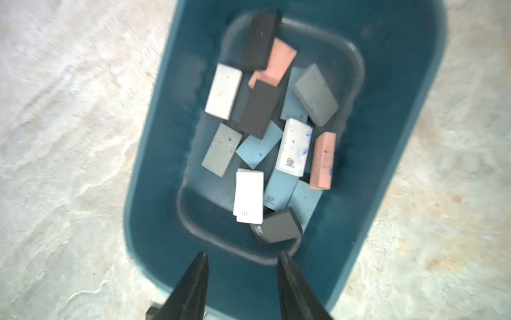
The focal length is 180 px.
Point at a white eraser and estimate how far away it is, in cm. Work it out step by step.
Position in the image: (248, 196)
Endpoints: (247, 223), (251, 170)
Size in pixels = √((251 − 247)² + (223 − 170)²) = 53 px
Real size ≈ 4.6 cm
Depth = focal length × real size ÷ size in pixels = 180 × 4.6 ÷ 53 = 15.6 cm
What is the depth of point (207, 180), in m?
0.189
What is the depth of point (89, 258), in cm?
21.8
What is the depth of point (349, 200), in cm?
13.3
